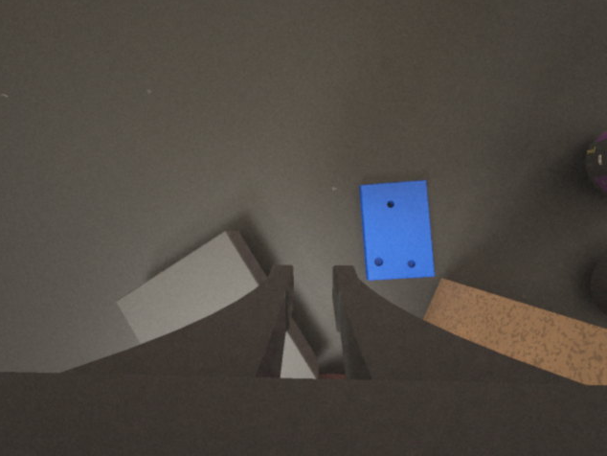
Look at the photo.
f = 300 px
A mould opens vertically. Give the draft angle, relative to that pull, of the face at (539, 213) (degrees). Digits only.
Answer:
90
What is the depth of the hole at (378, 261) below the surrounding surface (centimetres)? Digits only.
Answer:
0.6
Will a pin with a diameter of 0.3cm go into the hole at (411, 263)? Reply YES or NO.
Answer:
YES
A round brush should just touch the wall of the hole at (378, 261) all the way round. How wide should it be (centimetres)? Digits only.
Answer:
0.7
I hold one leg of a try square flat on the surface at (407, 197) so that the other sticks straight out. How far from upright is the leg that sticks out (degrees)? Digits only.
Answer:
0
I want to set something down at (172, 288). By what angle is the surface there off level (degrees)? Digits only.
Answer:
0
